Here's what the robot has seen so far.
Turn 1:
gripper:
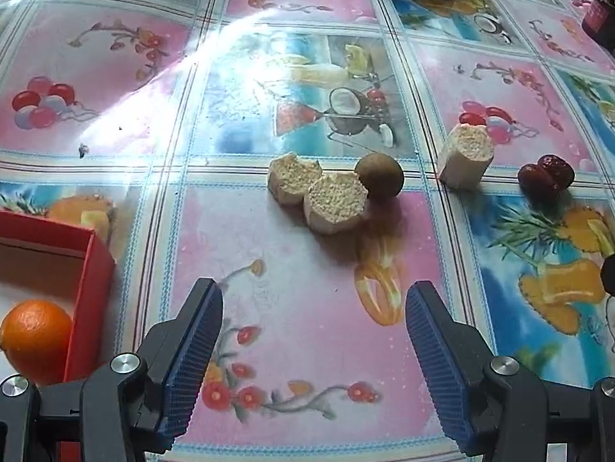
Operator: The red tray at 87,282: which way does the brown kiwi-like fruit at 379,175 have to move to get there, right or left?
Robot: Left.
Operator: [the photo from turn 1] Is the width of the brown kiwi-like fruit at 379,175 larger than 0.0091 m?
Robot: Yes.
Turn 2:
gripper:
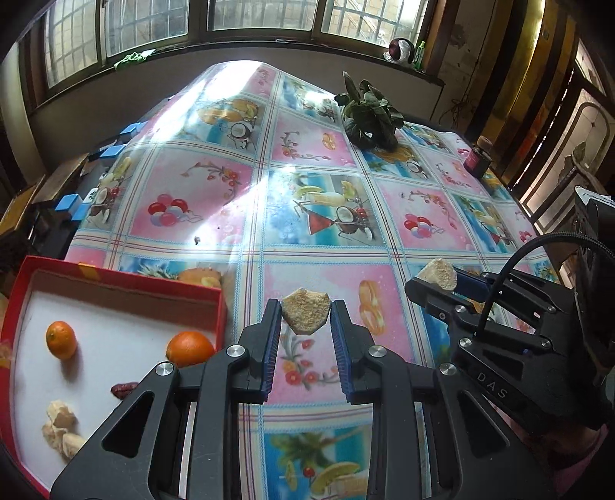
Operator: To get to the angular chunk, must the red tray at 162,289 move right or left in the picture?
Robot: Right.
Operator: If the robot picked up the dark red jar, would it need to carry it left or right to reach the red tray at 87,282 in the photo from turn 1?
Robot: Left.
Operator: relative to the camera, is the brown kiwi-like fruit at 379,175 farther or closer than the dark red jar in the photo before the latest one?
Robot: Closer.
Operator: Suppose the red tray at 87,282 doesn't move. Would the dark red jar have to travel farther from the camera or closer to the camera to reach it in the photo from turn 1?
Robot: Closer.
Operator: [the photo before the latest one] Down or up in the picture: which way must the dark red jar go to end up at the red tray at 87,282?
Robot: Down.
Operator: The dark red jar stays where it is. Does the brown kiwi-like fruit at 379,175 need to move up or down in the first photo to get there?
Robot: Up.
